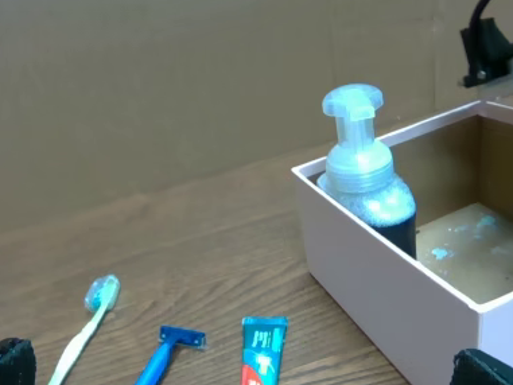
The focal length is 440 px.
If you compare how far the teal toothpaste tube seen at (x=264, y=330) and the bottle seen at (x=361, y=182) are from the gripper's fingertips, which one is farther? teal toothpaste tube
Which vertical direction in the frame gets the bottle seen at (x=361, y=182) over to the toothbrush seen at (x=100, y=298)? down
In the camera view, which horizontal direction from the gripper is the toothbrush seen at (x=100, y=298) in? left
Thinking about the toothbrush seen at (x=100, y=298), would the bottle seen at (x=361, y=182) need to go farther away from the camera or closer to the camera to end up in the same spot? farther
